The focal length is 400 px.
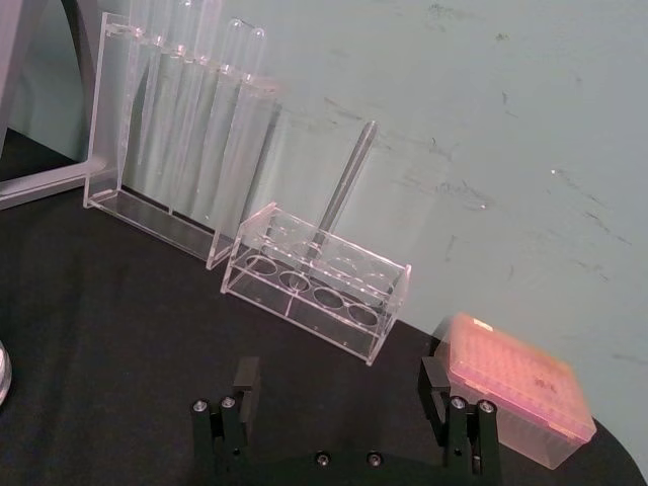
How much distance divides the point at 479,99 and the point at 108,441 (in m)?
0.37

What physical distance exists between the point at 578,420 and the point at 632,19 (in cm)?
30.6

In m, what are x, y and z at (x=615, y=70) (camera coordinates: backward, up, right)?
(-0.305, 0.134, 0.227)

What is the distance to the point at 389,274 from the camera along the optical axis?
16.48 inches

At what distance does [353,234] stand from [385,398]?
0.542 ft

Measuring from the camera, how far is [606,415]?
1.332ft

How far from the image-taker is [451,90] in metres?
0.34

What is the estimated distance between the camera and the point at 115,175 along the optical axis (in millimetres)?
432

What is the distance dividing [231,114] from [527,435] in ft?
1.32

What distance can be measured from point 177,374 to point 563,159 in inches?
13.98

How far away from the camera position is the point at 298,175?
41.6 centimetres

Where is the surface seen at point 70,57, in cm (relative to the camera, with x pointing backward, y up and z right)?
(-45.1, 21.3, -28.7)

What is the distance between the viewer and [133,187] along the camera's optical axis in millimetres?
474

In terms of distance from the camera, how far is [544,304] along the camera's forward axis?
1.271ft

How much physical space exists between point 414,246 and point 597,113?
0.619 feet

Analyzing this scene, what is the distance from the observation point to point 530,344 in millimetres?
380

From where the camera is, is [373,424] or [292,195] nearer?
[373,424]

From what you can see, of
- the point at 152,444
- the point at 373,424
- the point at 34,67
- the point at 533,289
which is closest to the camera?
the point at 152,444

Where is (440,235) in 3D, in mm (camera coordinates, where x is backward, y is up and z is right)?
(-393, 8, 118)

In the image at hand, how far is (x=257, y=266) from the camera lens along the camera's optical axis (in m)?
0.41

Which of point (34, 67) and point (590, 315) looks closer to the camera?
point (590, 315)

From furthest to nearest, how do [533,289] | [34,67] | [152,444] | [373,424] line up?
1. [34,67]
2. [533,289]
3. [373,424]
4. [152,444]

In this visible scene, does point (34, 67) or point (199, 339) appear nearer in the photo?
point (199, 339)
